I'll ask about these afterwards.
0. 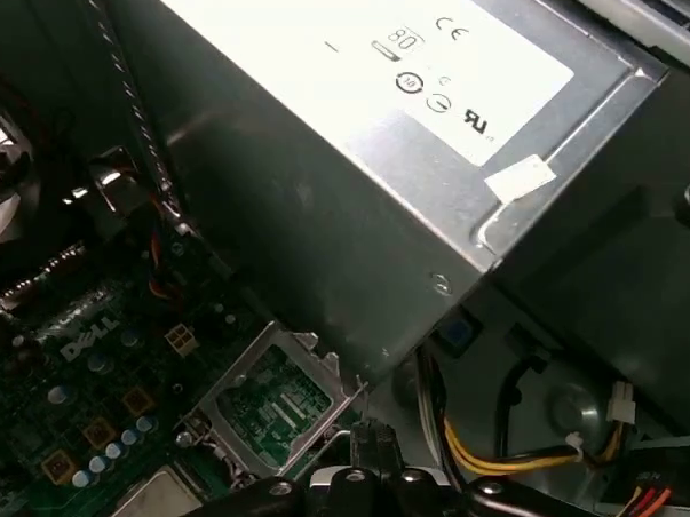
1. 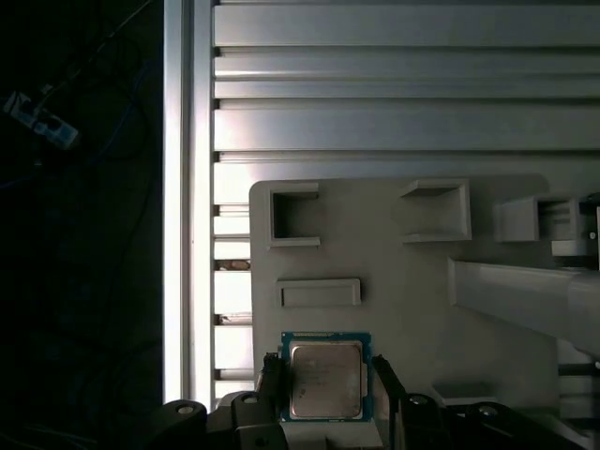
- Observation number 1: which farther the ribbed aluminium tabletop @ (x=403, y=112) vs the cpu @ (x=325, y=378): The ribbed aluminium tabletop
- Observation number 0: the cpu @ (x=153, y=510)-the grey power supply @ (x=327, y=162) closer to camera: The grey power supply
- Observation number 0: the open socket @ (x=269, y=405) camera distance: 20.2cm
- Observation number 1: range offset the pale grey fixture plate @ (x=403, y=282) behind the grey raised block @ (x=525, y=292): 9.1cm
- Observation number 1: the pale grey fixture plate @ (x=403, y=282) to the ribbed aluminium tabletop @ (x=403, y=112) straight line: 12.5cm
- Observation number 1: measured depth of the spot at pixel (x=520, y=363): 26.4cm
